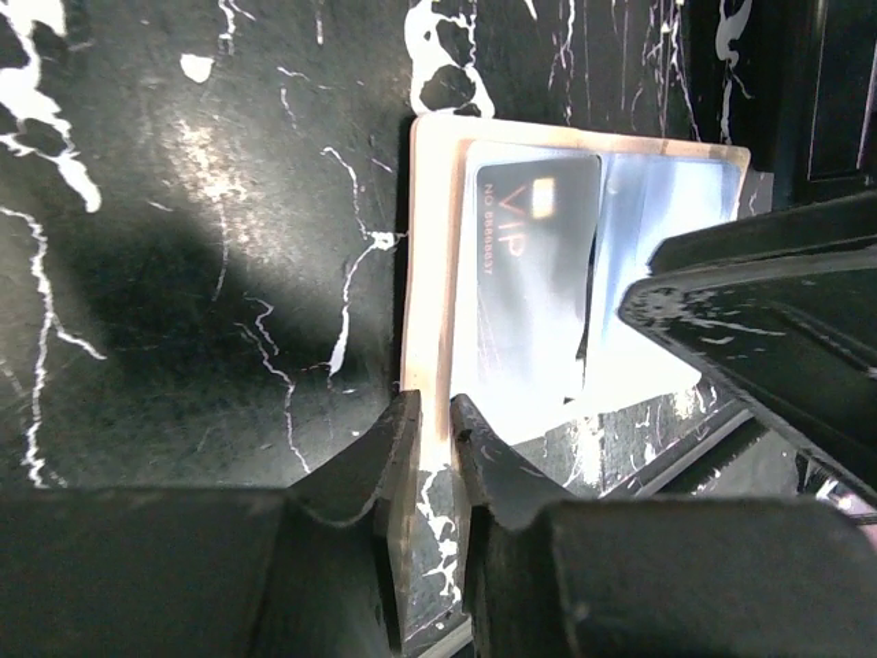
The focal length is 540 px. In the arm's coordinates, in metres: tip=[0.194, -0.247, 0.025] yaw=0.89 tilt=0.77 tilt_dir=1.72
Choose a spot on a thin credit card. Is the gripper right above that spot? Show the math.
Thin credit card: pixel (537, 209)
Spot straight below the gripper: (412, 388)
Error right in the picture ~ 0.040 m
Error up in the picture ~ 0.051 m
Picture right, in the arm's axes = (cos(yaw), sin(yaw)) = (cos(0.89), sin(0.89)) = (0.629, 0.777)
Picture up, in the arm's axes = (-sin(yaw), cos(yaw)) = (-0.777, 0.629)
Move = error right * picture right + error up * picture up = 0.040 * (0.629, 0.777) + 0.051 * (-0.777, 0.629) = (-0.014, 0.063) m
Target = tip + move = (0.194, -0.247) + (-0.014, 0.063) = (0.180, -0.184) m
Length of the move = sqrt((-0.014)**2 + 0.063**2) = 0.065 m
Lined up (within 0.02 m)? 0.065 >= 0.02, so no
